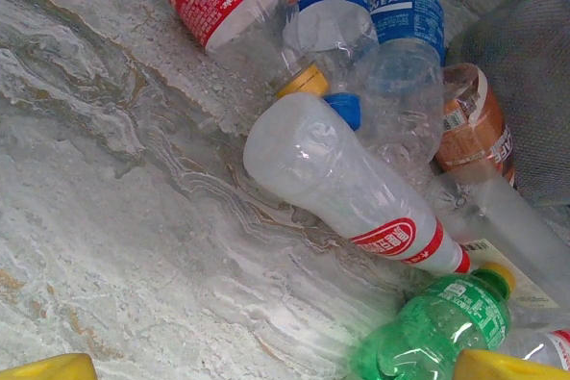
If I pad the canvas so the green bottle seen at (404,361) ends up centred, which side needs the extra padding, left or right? right
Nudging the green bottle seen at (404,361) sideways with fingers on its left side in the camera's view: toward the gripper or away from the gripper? away from the gripper
